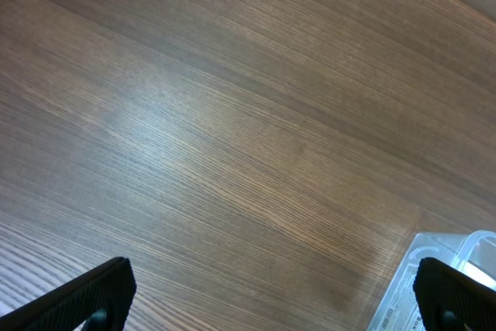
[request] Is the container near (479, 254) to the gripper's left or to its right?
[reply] right
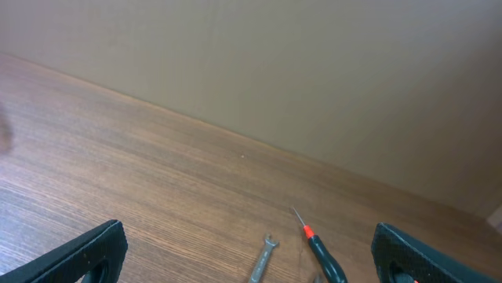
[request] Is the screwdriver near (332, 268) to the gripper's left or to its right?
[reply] right
